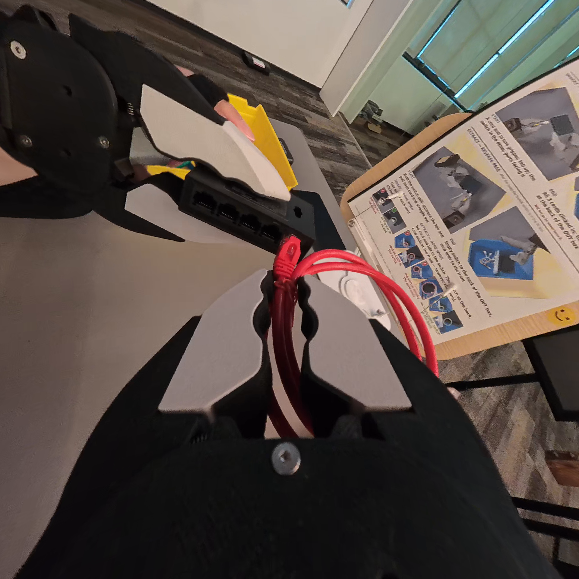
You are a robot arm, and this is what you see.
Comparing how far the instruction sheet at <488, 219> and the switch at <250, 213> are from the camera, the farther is the instruction sheet.
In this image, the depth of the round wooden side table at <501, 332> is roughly 33.9 cm.
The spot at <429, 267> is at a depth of 38.3 cm.
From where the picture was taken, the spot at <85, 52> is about 11.1 cm away.
